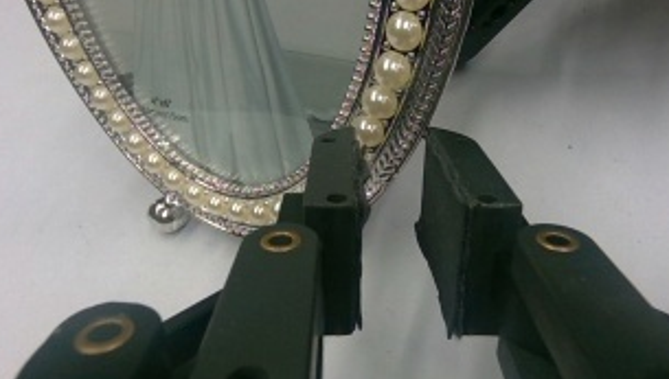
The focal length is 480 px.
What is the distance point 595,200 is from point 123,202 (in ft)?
0.525

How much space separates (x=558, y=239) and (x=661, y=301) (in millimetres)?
70

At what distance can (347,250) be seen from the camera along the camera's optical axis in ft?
0.270

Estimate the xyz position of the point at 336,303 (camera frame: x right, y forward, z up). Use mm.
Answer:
(1, 86, -21)

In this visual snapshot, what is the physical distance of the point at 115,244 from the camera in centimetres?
16.6

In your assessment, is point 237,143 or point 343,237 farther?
point 237,143

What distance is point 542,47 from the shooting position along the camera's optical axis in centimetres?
18.3

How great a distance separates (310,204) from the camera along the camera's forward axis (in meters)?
0.080

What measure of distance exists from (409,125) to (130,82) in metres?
0.099

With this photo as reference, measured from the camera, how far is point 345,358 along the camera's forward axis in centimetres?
12.8

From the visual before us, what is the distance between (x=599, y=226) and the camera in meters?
0.134

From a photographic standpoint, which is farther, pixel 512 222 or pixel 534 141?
pixel 534 141

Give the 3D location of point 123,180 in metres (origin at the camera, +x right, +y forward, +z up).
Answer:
(-0.079, 0.184, 0.003)

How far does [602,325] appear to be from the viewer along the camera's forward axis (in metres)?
0.056

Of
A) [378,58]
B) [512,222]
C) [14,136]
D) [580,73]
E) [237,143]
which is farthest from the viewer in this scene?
[14,136]

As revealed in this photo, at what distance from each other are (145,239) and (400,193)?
0.287 ft

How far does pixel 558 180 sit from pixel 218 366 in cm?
12.6

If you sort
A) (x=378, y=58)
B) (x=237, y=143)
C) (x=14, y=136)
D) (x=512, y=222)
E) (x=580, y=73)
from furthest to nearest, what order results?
(x=14, y=136), (x=580, y=73), (x=237, y=143), (x=378, y=58), (x=512, y=222)

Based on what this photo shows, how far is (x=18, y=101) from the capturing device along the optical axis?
0.746 feet

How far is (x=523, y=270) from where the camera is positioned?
7.1 cm

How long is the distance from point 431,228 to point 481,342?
0.042m

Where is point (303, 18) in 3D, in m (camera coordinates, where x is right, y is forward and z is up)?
(-0.007, 0.112, 0.040)

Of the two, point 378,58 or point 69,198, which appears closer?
point 378,58
